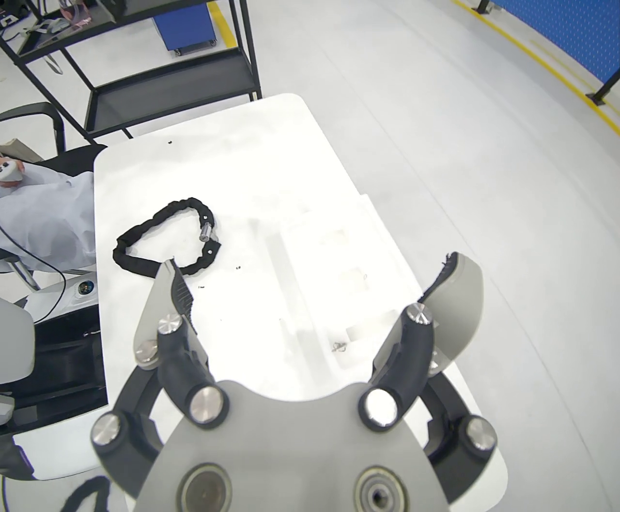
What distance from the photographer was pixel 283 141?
603 millimetres

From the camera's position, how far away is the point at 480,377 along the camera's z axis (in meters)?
0.891

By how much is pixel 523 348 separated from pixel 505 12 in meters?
3.361

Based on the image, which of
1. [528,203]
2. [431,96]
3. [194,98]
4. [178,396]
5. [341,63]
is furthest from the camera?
[341,63]

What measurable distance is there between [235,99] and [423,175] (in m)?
1.266

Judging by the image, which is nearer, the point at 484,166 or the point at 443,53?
the point at 484,166

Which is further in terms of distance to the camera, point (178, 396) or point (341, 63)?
point (341, 63)

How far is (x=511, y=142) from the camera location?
1.391m

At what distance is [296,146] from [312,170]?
88mm

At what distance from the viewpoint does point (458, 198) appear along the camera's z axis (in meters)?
1.237

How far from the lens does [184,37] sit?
172.0 centimetres

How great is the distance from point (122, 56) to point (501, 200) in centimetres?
307.6

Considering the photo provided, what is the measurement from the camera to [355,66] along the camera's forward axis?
1677mm

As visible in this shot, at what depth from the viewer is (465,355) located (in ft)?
3.046

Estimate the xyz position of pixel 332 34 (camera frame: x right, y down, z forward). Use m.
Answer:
(0.254, -1.746, 1.850)

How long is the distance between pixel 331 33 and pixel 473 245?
2.013m

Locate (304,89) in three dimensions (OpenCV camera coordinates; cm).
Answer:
(2.0, -106.5, 157.8)

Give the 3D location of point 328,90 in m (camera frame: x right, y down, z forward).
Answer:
(0.184, -1.056, 1.572)

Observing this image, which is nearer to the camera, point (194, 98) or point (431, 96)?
point (194, 98)

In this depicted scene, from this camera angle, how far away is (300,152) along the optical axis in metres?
0.588

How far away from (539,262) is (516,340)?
445mm

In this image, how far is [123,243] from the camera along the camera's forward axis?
47.7 cm

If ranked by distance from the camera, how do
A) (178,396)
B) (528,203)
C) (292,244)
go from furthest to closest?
(528,203) > (292,244) > (178,396)
